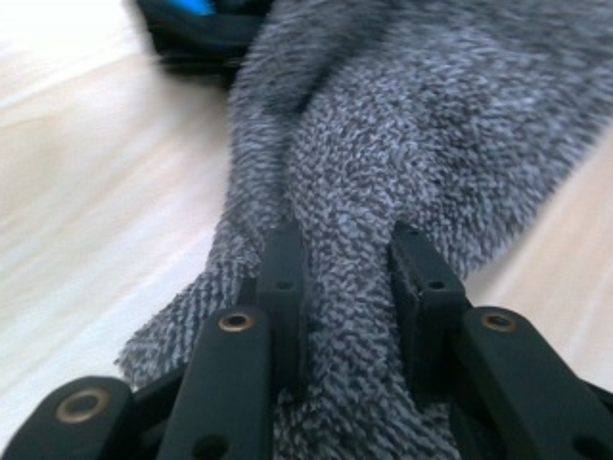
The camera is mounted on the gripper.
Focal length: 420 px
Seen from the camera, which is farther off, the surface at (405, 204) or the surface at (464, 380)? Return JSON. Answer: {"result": "surface at (405, 204)"}
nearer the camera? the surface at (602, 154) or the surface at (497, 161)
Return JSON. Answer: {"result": "surface at (497, 161)"}
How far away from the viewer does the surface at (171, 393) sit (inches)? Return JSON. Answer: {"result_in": 2.6}
